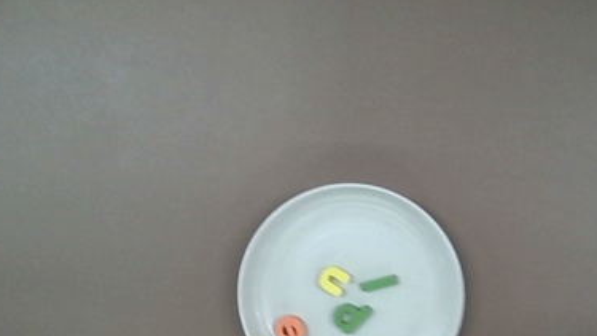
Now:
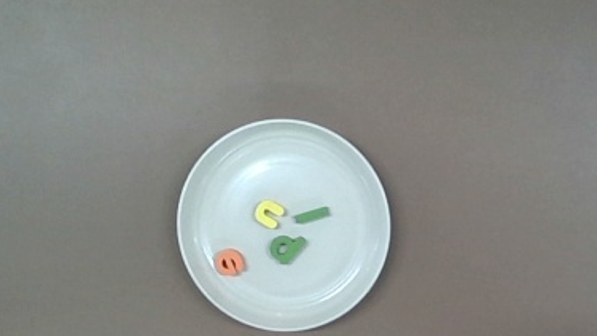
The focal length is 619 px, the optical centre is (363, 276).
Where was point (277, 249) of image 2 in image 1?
[341, 317]
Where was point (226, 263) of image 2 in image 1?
[287, 330]
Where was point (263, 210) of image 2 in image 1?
[328, 277]
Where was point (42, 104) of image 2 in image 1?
[104, 159]
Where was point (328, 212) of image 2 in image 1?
[397, 280]
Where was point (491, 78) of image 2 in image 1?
[577, 143]
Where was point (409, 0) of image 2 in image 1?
[492, 59]
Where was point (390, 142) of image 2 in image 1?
[466, 208]
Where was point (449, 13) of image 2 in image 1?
[535, 73]
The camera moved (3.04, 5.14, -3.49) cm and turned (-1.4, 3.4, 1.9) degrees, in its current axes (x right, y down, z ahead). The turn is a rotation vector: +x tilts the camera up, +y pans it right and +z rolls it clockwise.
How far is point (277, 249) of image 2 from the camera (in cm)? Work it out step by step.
Match in image 1: (341, 317)
Lens distortion: small
Corrected for the turn = (341, 317) rotated by (1.4, -3.4, -1.9) degrees = (305, 303)
Shift in y = 303 - 249 = 54 px
Pixels from centre = 303 - 276 = 27 px
Depth = (focal length * move down - pixels from centre * move ahead) / shift = (619 * 5.14 - 27 * (-3.49)) / 54 = (3181.66 - (-94.23)) / 54 = 3275.89 / 54 = 60.7 cm
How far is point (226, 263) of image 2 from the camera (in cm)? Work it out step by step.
Match in image 1: (287, 330)
Lens distortion: small
Corrected for the turn = (287, 330) rotated by (1.4, -3.4, -1.9) degrees = (251, 318)
Shift in y = 318 - 263 = 55 px
Pixels from centre = 318 - 276 = 42 px
Depth = (focal length * move down - pixels from centre * move ahead) / shift = (619 * 5.14 - 42 * (-3.49)) / 55 = (3181.66 - (-146.58)) / 55 = 3328.24 / 55 = 60.5 cm
